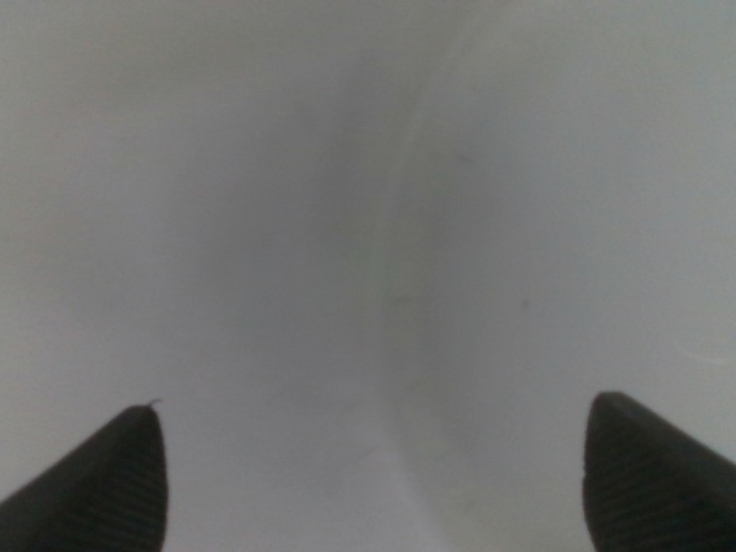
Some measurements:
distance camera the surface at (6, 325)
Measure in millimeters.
~145 millimeters

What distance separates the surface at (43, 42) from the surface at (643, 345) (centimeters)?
~15.6 centimeters

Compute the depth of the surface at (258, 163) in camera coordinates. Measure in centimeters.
~15.2 centimeters

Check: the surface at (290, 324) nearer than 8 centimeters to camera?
No

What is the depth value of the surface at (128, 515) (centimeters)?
~10.3 centimeters

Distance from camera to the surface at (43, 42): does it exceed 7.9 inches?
No

